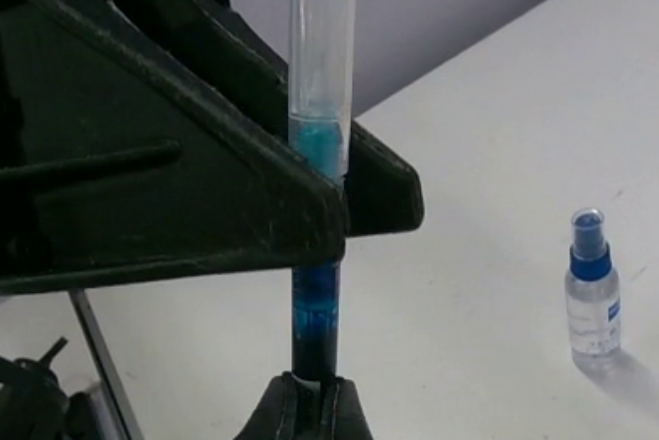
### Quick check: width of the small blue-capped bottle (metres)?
Approximately 0.031 meters.

